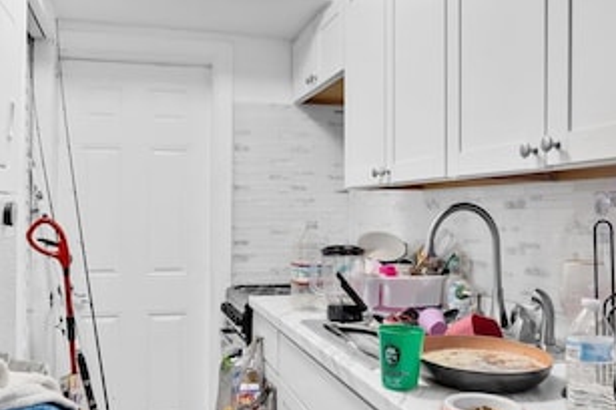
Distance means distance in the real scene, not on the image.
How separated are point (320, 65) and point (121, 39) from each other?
3.24 ft

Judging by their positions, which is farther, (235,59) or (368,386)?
(235,59)

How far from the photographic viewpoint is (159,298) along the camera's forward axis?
9.78ft

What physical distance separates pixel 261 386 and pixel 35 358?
4.01 feet

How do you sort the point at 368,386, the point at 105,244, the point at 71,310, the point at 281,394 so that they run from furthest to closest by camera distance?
the point at 105,244 → the point at 71,310 → the point at 281,394 → the point at 368,386

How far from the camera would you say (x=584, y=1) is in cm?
112

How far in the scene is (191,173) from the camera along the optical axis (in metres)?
3.05

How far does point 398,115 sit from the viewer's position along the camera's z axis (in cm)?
188

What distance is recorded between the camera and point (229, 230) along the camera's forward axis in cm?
295

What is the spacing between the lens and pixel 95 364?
114 inches

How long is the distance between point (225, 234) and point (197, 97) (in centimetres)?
73

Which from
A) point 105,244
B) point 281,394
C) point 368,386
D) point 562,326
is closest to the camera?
point 368,386

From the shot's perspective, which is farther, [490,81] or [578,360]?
[490,81]

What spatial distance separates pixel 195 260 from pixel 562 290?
1.94 m

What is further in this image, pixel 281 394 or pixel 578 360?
pixel 281 394

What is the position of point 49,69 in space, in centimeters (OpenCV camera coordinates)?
(-123, -64, 277)

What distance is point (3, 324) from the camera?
2044 millimetres

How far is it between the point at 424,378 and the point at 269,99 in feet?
6.75

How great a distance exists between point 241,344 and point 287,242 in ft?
2.28

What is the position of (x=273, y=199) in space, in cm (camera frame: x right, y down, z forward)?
(-18, -2, 304)

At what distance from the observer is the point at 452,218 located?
2.17 m

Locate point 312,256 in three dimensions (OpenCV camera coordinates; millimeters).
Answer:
(15, 265, 3046)

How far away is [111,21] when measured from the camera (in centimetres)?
283
